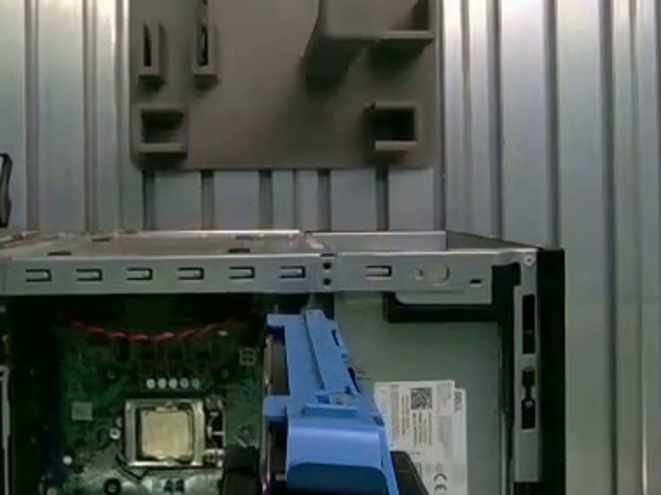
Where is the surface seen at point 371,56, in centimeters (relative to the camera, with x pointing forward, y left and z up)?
(46.1, -2.7, 12.9)

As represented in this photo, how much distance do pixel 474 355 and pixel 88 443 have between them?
0.268 meters

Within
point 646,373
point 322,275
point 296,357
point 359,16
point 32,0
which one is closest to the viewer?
point 296,357

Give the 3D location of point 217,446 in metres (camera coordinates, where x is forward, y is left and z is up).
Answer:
(0.459, 0.074, -0.130)

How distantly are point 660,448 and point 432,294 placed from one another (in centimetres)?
29.9

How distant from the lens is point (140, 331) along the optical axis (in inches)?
12.11

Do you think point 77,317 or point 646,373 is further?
point 646,373

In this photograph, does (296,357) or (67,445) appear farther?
(67,445)

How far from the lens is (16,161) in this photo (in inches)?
17.75

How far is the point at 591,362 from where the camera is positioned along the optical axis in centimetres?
50.2

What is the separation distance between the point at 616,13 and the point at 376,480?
1.501ft

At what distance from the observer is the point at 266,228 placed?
47.0cm

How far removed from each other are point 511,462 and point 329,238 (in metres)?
0.186

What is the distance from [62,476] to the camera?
45.0cm

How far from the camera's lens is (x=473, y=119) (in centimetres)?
47.9

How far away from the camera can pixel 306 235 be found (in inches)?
17.07

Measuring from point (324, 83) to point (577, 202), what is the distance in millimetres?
195

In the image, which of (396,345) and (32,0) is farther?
(32,0)

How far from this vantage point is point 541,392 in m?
0.321

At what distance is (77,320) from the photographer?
1.011ft

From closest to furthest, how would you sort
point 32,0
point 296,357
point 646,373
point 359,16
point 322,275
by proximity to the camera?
point 296,357 → point 322,275 → point 359,16 → point 32,0 → point 646,373

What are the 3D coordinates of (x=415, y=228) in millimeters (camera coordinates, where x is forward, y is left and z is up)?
(481, -57, 14)

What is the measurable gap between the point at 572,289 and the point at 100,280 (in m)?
0.335
